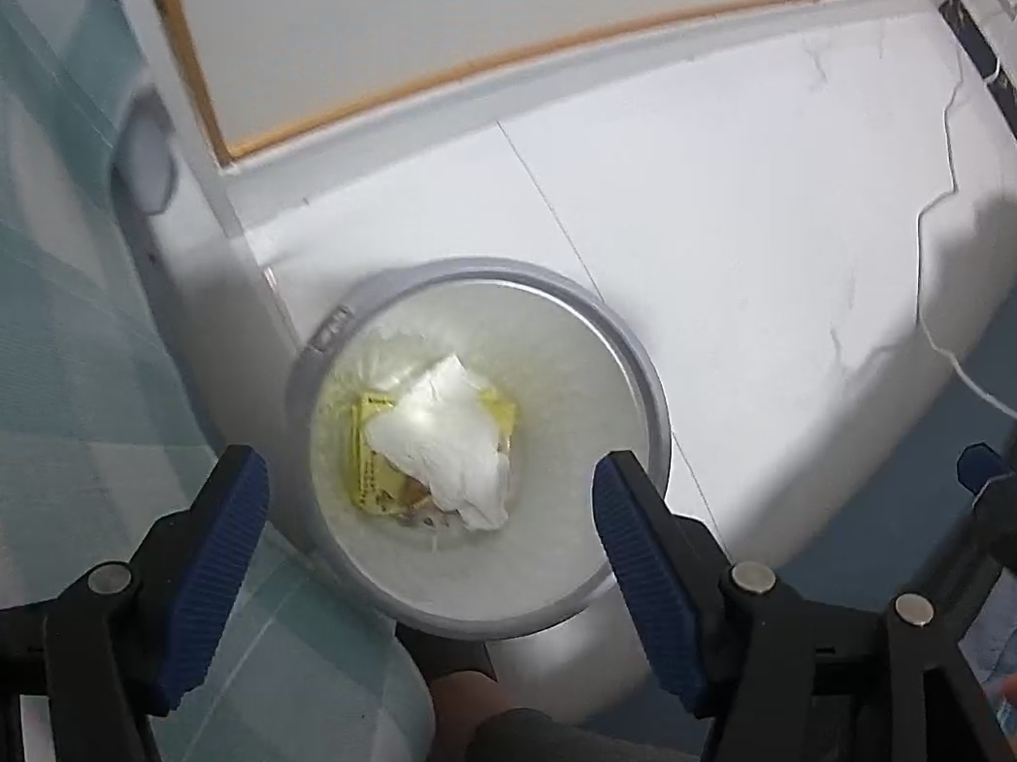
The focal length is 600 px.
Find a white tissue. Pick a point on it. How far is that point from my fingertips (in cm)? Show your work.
Where the fingertips would meet: pixel (424, 468), depth ≈ 13.1 cm
White tissue: pixel (441, 437), depth ≈ 47.6 cm
Forward = object depth - fingertip depth = 47.6 - 13.1 = 34.5 cm
Right of the fingertips ≈ 1.3 cm
Down from the fingertips ≈ 6.6 cm
Straight-line distance = √(forward² + right² + down²) = √(34.5² + 1.3² + 6.6²) = 35.1 cm
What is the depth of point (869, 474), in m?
0.553
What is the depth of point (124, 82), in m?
0.329
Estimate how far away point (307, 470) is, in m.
0.289
